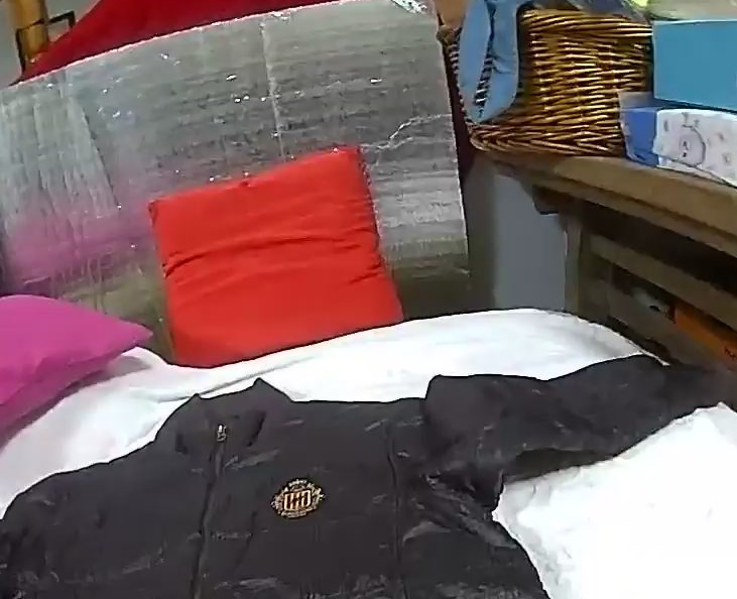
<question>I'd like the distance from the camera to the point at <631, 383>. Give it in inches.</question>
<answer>approximately 25.4in</answer>
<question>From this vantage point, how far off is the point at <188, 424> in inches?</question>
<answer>approximately 28.4in</answer>
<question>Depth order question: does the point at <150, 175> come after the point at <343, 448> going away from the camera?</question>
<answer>yes</answer>
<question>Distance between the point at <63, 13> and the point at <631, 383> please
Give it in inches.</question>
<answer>approximately 186.2in</answer>
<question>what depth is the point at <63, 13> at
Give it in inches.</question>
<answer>approximately 153.8in</answer>
